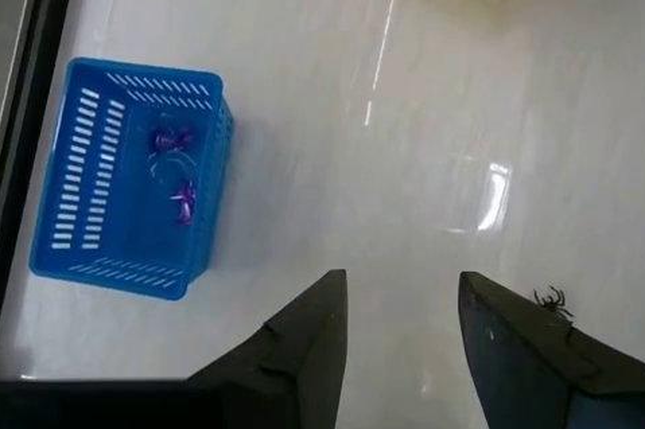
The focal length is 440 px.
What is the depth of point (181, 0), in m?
0.355
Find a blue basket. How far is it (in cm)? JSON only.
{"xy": [120, 242], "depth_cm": 34.3}
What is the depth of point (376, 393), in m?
0.322
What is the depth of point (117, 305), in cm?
34.4
